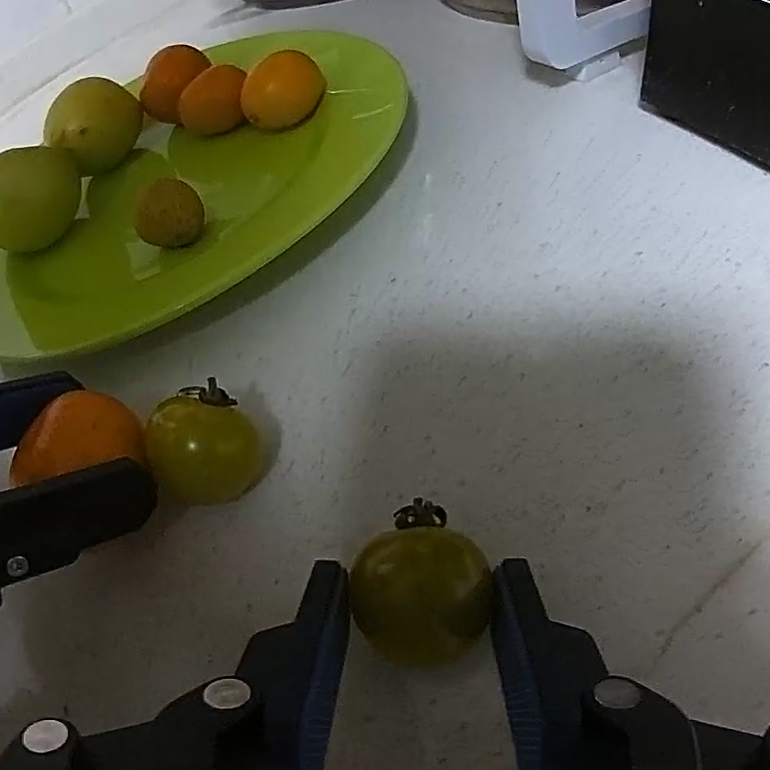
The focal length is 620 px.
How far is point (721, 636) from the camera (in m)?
0.11
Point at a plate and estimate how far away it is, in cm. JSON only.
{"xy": [86, 295], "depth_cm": 20.4}
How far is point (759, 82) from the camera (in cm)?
16.5
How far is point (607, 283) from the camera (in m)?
0.17
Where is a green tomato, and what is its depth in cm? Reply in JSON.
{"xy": [418, 582], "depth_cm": 10.8}
